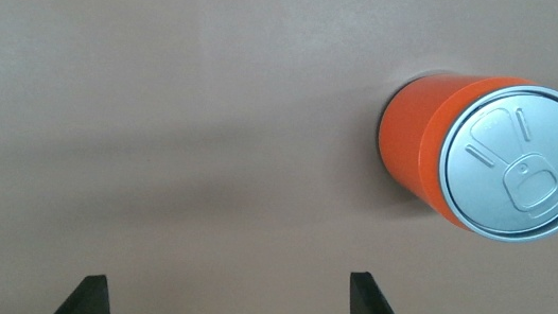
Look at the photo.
Input: what correction lines the end effector up with the grey pull-tab lid located at (x=517, y=157)? horizontal and vertical
Output: That's 279 mm to the right and 2 mm up.
Input: What forward advance puts the fingertips level with the grey pull-tab lid located at (x=517, y=157)?
Output: Estimated 251 mm.
